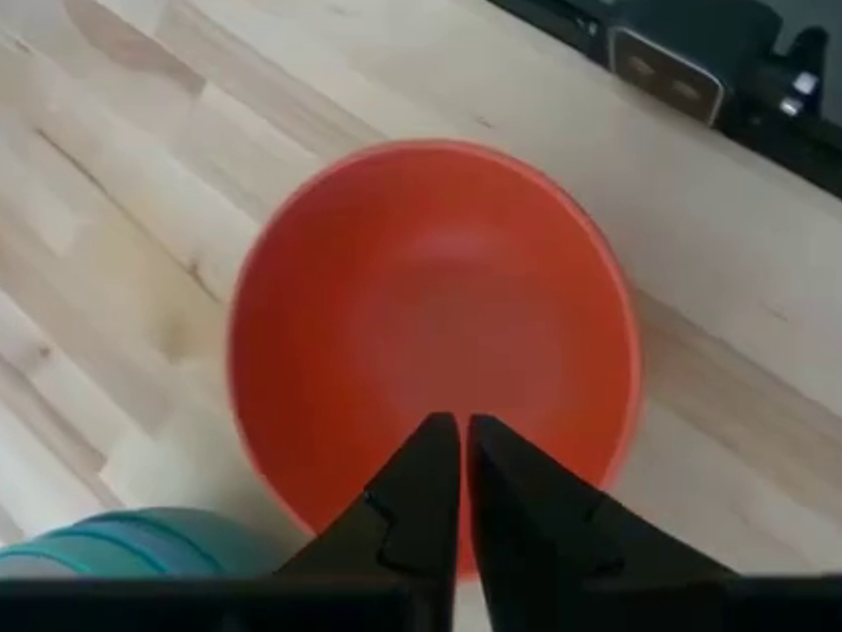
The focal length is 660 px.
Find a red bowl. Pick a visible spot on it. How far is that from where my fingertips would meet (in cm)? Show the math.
Where the fingertips would meet: at (462, 442), depth ≈ 11.0 cm
Red bowl: at (433, 293), depth ≈ 28.1 cm
Forward = object depth - fingertip depth = 28.1 - 11.0 = 17.1 cm
Right of the fingertips ≈ 0.3 cm
Down from the fingertips ≈ -3.4 cm
Straight-line distance = sqrt(forward^2 + right^2 + down^2) = sqrt(17.1^2 + 0.3^2 + (-3.4)^2) = 17.4 cm
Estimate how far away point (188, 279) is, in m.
0.346
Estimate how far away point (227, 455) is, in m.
0.339
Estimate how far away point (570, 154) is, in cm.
27.3
